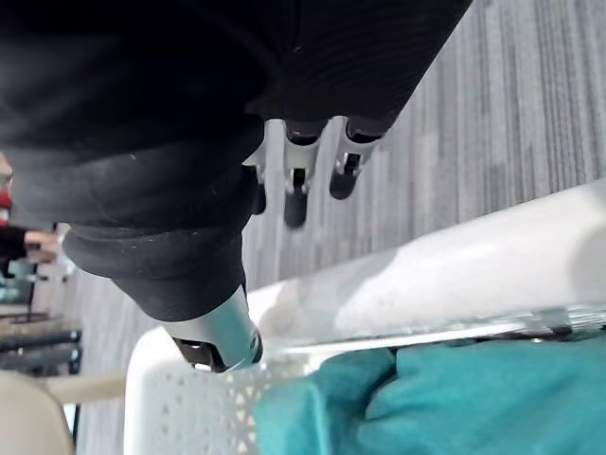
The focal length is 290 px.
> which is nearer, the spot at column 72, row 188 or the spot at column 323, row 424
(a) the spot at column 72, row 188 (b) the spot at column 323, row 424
a
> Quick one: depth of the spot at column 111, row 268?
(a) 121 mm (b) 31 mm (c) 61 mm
c
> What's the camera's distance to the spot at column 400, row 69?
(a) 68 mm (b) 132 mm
a
